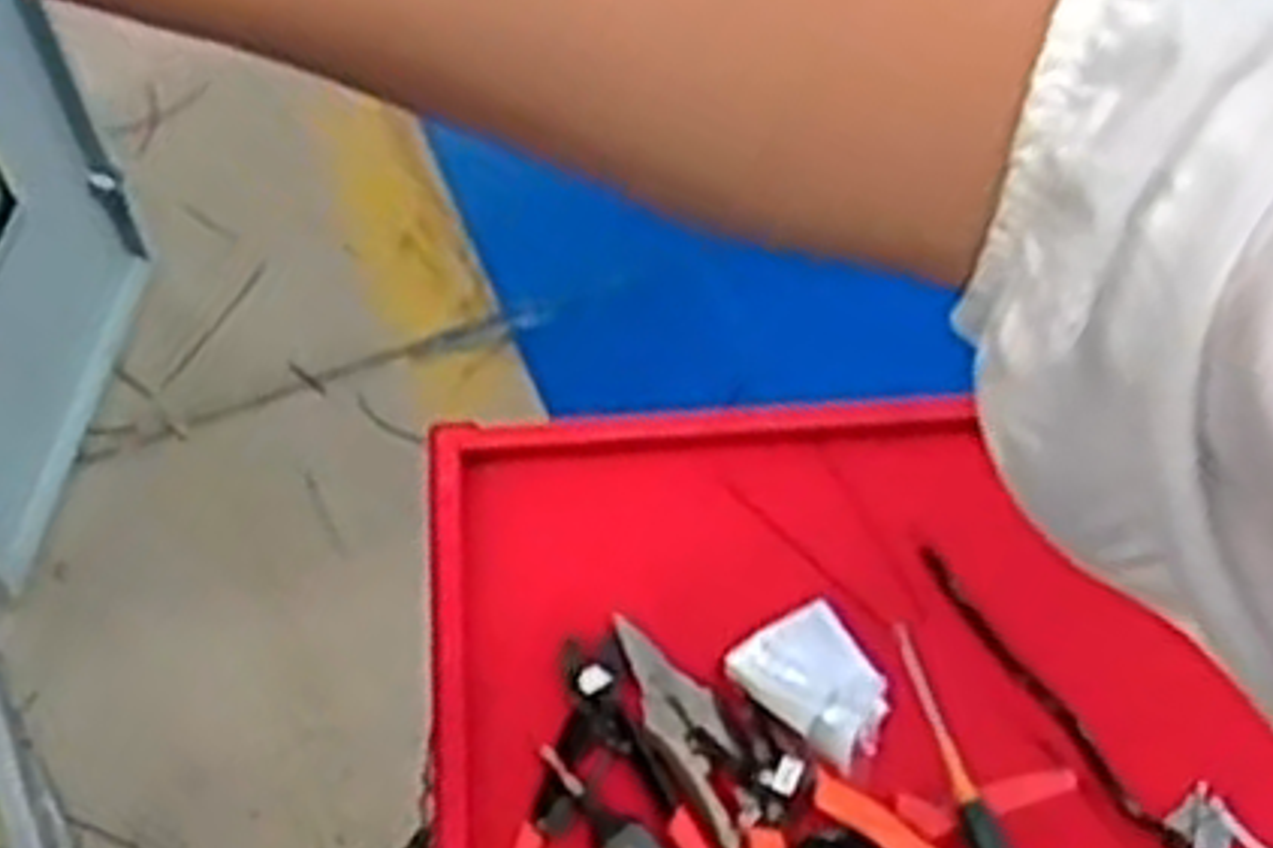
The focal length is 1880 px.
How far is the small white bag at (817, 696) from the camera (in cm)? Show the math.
Edge pixels: (767, 623), (867, 758)
Real size: about 9.6 cm
Size in pixels = sqrt((867 - 767)^2 + (758 - 623)^2) = 168 px
Distance = focal length * real size / size in pixels = 1880 * 9.6 / 168 = 107.4 cm
